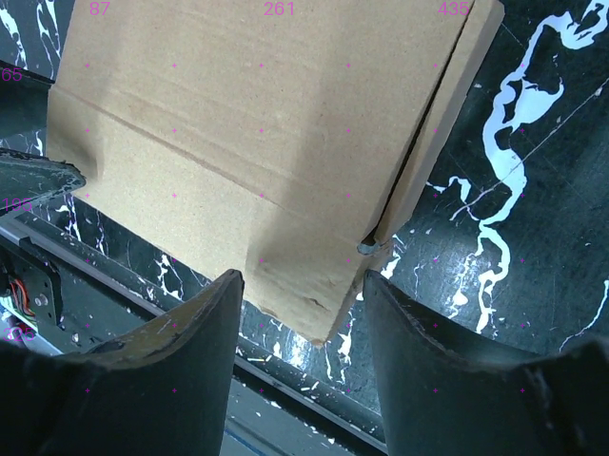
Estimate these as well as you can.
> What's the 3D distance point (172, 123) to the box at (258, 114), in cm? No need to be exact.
4 cm.
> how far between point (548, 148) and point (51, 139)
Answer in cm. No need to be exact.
24 cm.
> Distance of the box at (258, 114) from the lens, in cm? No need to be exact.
14 cm.
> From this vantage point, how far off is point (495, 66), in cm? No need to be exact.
16 cm.
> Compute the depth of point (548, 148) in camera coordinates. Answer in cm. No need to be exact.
16 cm.
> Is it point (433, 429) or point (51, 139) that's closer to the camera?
Point (433, 429).
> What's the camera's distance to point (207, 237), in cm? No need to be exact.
16 cm.
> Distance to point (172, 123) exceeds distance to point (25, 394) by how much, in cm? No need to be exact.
12 cm.
